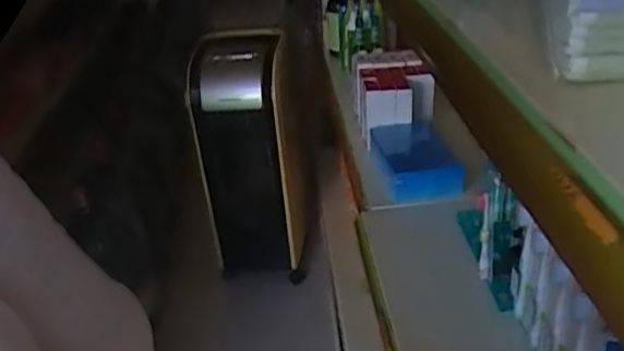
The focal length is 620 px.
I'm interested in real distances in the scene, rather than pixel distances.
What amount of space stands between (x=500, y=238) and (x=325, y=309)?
102.4 cm

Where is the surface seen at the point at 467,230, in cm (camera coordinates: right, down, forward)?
(26.6, 9.4, 106.1)

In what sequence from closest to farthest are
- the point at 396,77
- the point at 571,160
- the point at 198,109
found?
the point at 571,160
the point at 396,77
the point at 198,109

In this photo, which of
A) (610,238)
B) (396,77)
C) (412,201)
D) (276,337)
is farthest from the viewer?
(276,337)

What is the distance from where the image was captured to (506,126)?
32.6 centimetres

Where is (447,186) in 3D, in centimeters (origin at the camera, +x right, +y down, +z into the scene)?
(23.3, 2.0, 106.4)

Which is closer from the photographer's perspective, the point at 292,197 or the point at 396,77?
the point at 396,77

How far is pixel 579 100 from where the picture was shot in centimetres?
35.7

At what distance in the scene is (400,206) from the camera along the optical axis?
1.138 meters

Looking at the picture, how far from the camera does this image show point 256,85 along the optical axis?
1787 millimetres

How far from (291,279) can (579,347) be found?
1.475 m

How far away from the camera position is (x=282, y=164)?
190.7 cm

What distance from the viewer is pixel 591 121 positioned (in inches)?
15.35

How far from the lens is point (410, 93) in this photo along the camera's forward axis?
124.9 cm

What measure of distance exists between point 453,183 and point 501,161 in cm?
74.0

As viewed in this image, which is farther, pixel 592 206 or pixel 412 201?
pixel 412 201

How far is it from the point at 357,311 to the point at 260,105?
688 millimetres

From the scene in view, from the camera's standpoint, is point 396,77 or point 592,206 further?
point 396,77

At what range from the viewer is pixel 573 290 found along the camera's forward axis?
63.6 centimetres

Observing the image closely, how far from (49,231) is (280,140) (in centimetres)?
157.8

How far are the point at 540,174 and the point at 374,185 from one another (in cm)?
102.3

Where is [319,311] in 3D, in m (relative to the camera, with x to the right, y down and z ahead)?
(0.023, 0.432, 1.971)

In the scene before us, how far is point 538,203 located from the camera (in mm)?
294
